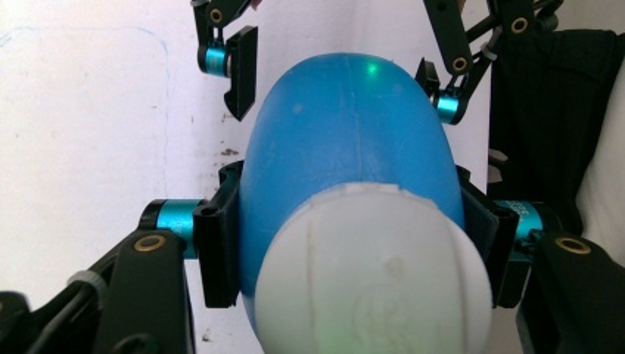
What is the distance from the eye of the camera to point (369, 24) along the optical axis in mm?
290

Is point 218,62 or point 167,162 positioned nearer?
point 218,62

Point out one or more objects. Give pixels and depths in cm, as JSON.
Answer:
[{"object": "blue bottle", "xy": [347, 148], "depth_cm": 7.5}]

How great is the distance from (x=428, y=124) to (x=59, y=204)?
359 millimetres

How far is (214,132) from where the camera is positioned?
0.983 ft

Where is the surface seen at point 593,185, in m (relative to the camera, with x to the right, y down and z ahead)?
(0.327, 0.009, 0.370)

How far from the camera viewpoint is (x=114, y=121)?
0.304 m

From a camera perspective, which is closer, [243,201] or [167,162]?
[243,201]

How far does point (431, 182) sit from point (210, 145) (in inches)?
10.11

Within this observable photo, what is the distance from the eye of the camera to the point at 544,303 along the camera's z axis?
0.067 meters

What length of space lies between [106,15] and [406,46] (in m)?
0.283

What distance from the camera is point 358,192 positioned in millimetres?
63

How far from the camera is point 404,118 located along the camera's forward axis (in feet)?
0.269

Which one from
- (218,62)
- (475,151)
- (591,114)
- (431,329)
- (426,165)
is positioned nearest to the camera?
(431,329)

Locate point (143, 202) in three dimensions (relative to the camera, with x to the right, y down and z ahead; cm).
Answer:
(-16.2, 2.4, 30.5)

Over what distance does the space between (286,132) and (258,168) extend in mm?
12

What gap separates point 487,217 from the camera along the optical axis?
79mm

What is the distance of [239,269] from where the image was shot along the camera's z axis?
8.7 centimetres
